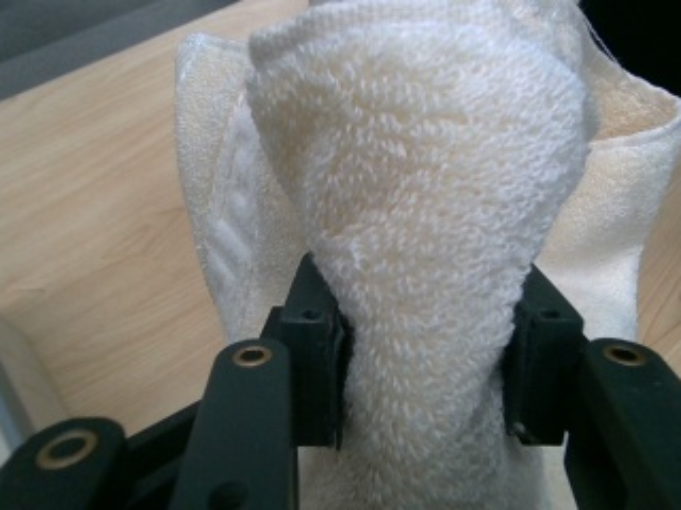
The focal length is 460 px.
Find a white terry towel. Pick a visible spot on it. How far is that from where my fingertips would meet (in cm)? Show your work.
Where the fingertips would meet: at (403, 285), depth ≈ 11.4 cm
White terry towel: at (422, 111), depth ≈ 7.6 cm
Ahead = object depth - fingertip depth = 7.6 - 11.4 = -3.8 cm
Right of the fingertips ≈ 0.0 cm
Down from the fingertips ≈ -3.1 cm
Straight-line distance = sqrt(ahead^2 + right^2 + down^2) = sqrt((-3.8)^2 + 0.0^2 + (-3.1)^2) = 4.9 cm
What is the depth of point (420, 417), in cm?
7.5
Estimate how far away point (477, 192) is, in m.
0.076
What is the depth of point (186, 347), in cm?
27.0
